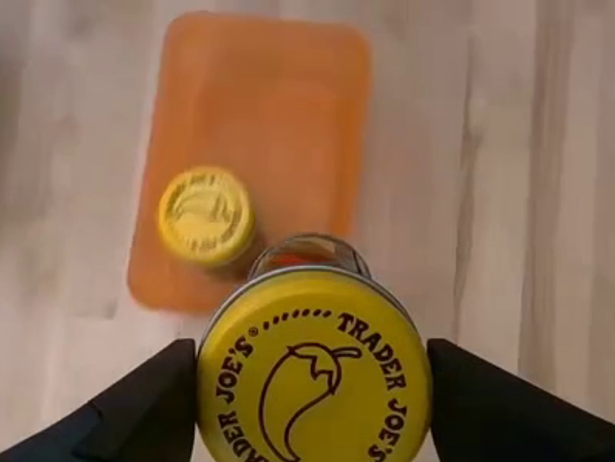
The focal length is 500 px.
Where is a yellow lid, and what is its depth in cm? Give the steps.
Location: (314, 368)
Opposite edges: (198, 388), (430, 388)
Size in the image = 430 − 198 = 232 px
Physical size ≈ 4.4 cm
Distance = focal length × physical size ÷ size in the image = 500 × 4.4 ÷ 232 = 9.5 cm
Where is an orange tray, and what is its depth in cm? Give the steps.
Location: (263, 78)
Opposite edges: (149, 152), (357, 184)
Size in the image = √((357 − 149)² + (184 − 152)²) = 210 px
Physical size ≈ 15.2 cm
Distance = focal length × physical size ÷ size in the image = 500 × 15.2 ÷ 210 = 36.2 cm
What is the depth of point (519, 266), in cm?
34.6
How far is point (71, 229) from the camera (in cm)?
36.2
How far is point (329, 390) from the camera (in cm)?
9.6
